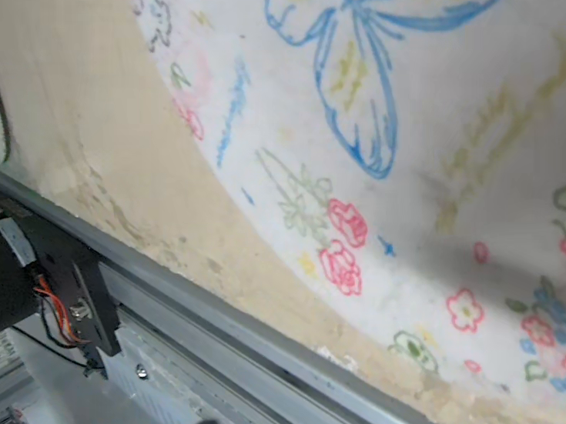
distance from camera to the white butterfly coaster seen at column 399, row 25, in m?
0.094 m
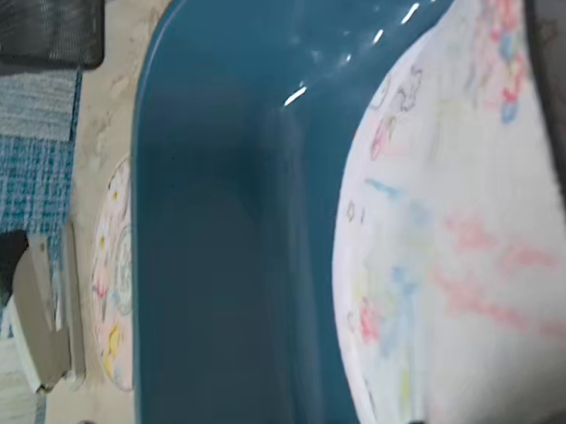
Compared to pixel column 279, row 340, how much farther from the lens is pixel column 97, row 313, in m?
0.279 m
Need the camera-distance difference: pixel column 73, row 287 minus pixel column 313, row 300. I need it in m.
0.343 m
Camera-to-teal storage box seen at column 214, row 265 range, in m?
0.253 m
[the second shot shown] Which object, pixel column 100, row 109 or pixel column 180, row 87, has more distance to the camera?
pixel column 100, row 109
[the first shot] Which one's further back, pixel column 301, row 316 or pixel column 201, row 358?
pixel column 201, row 358
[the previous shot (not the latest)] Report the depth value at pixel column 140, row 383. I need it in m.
0.366 m
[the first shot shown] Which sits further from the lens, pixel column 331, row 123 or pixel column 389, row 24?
pixel column 331, row 123
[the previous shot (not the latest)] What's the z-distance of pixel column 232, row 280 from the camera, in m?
0.205 m
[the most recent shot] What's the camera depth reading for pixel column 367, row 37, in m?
0.227 m
